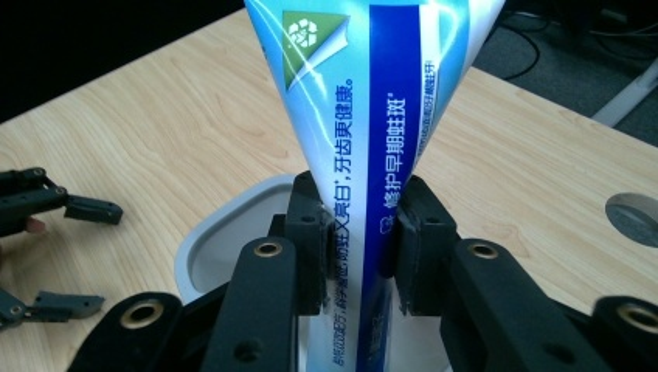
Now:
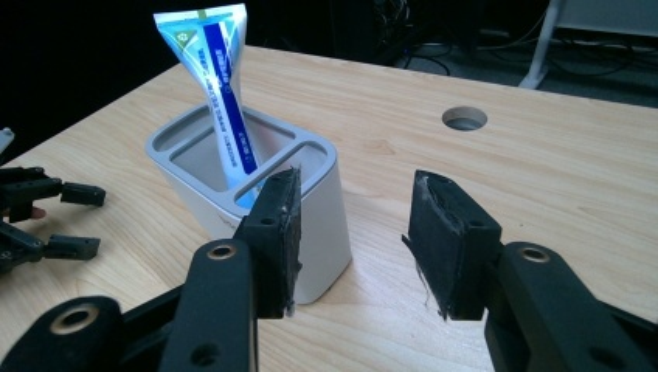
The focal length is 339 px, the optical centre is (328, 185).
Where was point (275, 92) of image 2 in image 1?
hidden
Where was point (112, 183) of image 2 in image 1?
[134, 189]
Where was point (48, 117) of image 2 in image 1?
[79, 46]
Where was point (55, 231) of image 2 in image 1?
[55, 248]
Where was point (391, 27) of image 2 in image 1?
out of view
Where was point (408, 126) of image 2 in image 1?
[552, 209]
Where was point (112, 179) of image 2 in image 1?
[135, 181]
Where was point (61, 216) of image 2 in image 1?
[66, 224]
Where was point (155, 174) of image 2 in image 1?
[190, 190]
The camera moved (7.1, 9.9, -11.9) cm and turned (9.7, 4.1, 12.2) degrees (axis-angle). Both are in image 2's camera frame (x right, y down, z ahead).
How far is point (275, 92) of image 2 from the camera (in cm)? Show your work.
Match in image 1: hidden, so can't triangulate
Depth by eye ≈ 50.9 cm
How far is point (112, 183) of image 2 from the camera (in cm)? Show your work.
Match in image 1: (134, 189)
Lens distortion: small
Without the rotation = (134, 189) rotated by (-9.7, -4.1, -12.2) degrees = (107, 295)
Shift in y = 295 - 183 = 112 px
Pixels from centre = 295 - 185 = 110 px
Depth = (focal length × move down - pixels from centre × move ahead) / shift = (339 × 9.9 - 110 × (-11.9)) / 112 = (3356.1 - (-1309)) / 112 = 4665.1 / 112 = 41.7 cm
